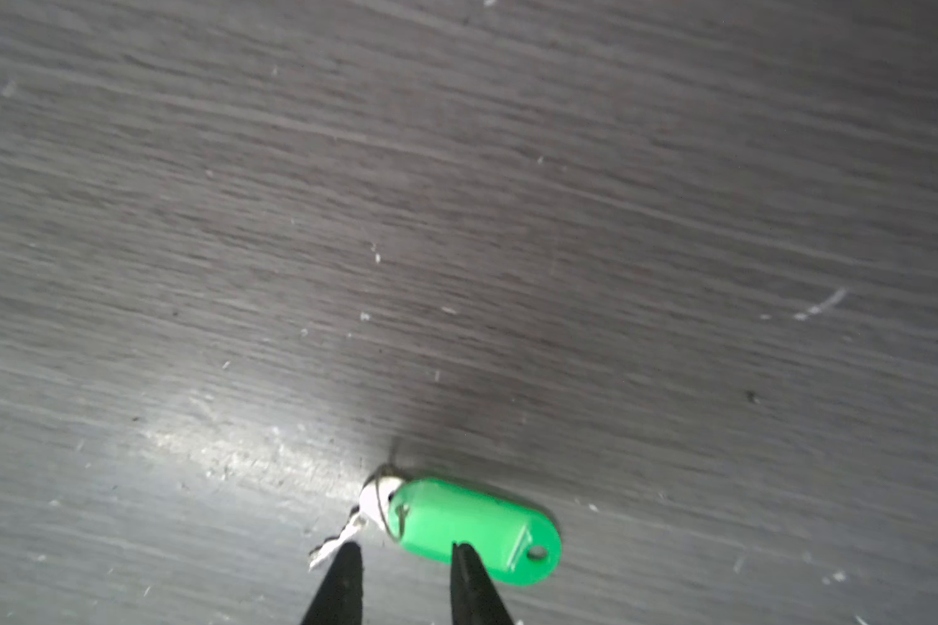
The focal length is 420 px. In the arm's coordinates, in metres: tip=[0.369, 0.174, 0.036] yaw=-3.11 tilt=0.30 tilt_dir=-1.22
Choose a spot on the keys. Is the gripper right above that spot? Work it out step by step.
Keys: pixel (475, 529)
Going straight down, the gripper lands at: (410, 509)
Offset right in the picture ≈ 0.018 m
Offset up in the picture ≈ -0.005 m
Picture right, in the arm's axes = (cos(yaw), sin(yaw)) = (cos(-3.11), sin(-3.11)) = (-1.000, -0.032)
Picture up, in the arm's axes = (-sin(yaw), cos(yaw)) = (0.032, -1.000)
Move = offset right × picture right + offset up × picture up = 0.018 × (-1.000, -0.032) + (-0.005) × (0.032, -1.000) = (-0.018, 0.004) m
Goal = tip + move = (0.369, 0.174) + (-0.018, 0.004) = (0.351, 0.178) m
Length of the move = √((-0.018)² + 0.004²) = 0.018 m
Lined up (within 0.02 m)? 0.018 < 0.02, so yes
